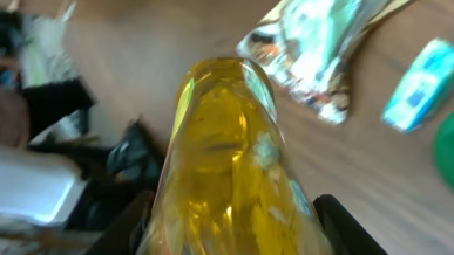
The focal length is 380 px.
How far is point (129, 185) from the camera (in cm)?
48.2
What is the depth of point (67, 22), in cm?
88.7
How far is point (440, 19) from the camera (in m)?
0.340
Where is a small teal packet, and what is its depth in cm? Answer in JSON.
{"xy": [434, 71], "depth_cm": 29.0}
